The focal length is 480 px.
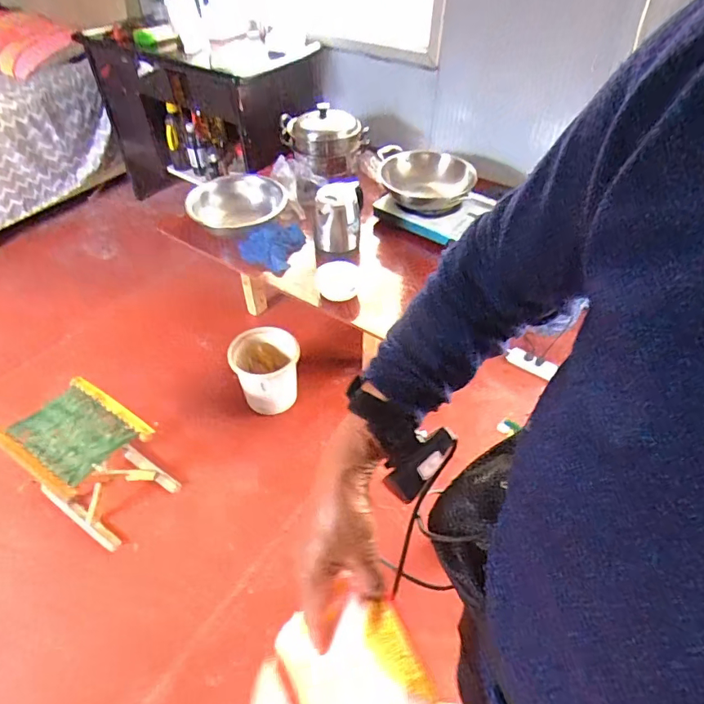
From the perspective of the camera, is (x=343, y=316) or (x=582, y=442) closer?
(x=582, y=442)

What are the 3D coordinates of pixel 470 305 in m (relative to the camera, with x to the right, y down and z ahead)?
(0.090, -0.035, 0.364)

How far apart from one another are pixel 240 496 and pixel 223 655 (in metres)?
0.39

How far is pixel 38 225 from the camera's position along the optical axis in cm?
198.8

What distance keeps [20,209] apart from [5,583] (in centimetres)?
147.5

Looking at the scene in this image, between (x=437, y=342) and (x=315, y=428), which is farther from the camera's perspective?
(x=315, y=428)

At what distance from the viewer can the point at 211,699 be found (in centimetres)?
101.3

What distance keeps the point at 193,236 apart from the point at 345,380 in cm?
64.8

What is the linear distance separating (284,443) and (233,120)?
117.3cm

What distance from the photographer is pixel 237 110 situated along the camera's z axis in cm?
160.5

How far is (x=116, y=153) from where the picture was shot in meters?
2.18

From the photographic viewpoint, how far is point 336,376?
1586 mm

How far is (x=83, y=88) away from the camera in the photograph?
1852mm

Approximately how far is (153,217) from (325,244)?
1.20 m

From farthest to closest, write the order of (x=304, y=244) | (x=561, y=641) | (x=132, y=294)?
1. (x=132, y=294)
2. (x=304, y=244)
3. (x=561, y=641)

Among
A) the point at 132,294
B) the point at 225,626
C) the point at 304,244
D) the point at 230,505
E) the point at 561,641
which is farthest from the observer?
the point at 132,294

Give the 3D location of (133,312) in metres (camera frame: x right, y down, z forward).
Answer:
(-0.816, -0.148, 1.803)

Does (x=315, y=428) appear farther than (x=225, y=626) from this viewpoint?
Yes

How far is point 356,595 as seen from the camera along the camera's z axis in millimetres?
404

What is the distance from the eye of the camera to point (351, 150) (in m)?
1.62

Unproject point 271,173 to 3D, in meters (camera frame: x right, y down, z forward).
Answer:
(-0.270, -0.600, 1.622)

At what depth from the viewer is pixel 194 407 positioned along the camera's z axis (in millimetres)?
1632

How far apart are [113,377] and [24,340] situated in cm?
38.8
